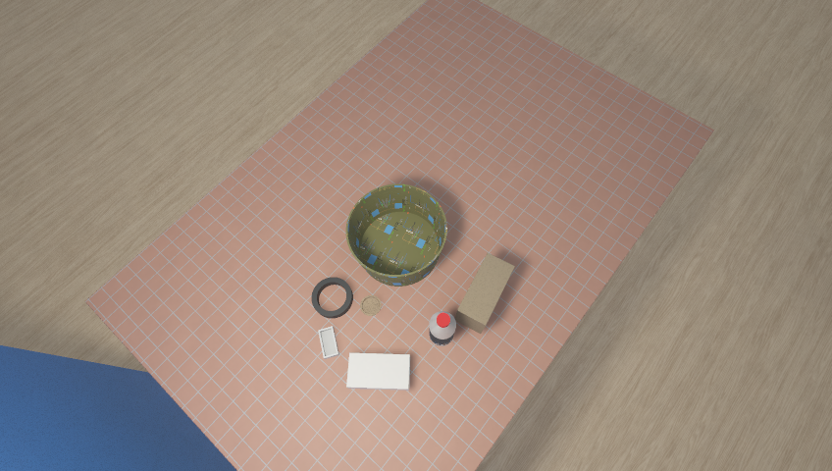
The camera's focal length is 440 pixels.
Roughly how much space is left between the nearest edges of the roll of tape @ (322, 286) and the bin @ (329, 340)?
Roughly 23 mm

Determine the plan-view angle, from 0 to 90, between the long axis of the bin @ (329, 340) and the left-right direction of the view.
Roughly 74°

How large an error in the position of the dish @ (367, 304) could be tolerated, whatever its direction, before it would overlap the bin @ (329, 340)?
Roughly 80 mm

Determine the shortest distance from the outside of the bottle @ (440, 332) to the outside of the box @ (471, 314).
Roughly 18 mm

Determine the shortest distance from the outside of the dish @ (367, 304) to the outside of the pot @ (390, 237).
Roughly 39 mm

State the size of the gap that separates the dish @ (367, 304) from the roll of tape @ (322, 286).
Roughly 22 mm

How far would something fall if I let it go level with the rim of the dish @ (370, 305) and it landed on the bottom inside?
Roughly 6 mm

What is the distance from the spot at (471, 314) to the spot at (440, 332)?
Roughly 90 mm

